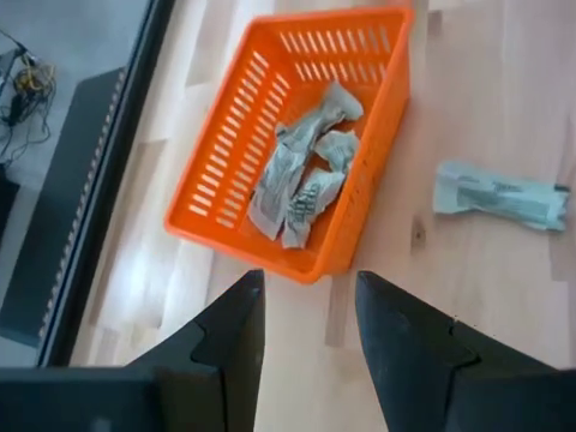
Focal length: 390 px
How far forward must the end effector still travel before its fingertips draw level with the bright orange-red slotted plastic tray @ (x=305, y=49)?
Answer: 18.0 centimetres.
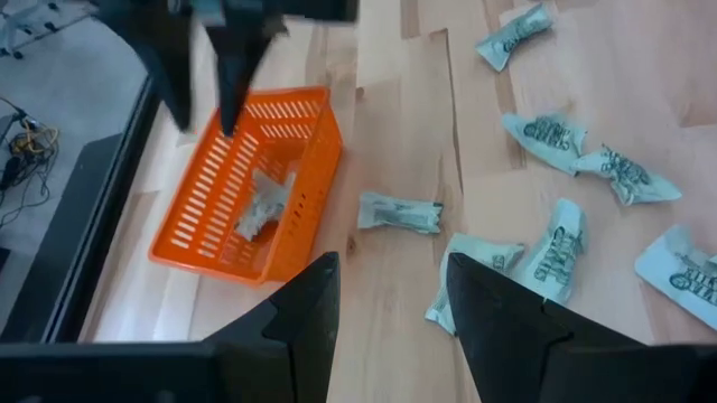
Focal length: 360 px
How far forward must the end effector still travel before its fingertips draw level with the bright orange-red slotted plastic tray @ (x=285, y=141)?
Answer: 23.7 centimetres.
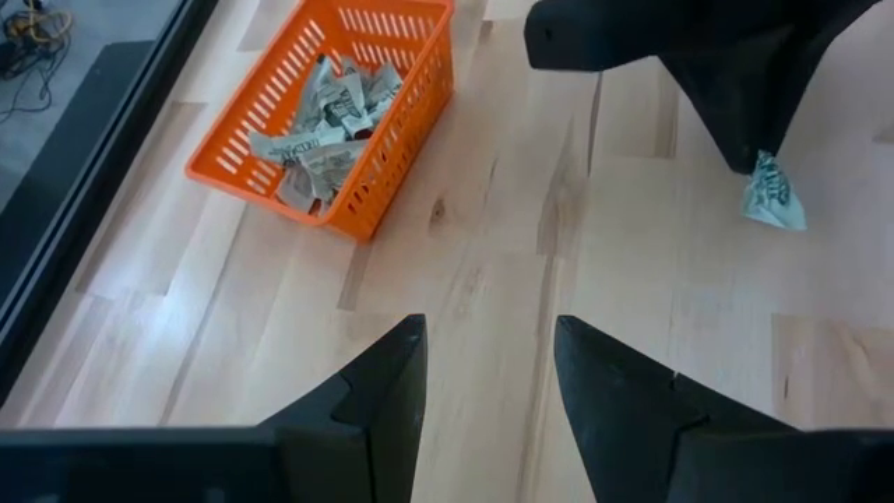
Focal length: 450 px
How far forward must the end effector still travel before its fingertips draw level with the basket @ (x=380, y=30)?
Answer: 23.0 centimetres.
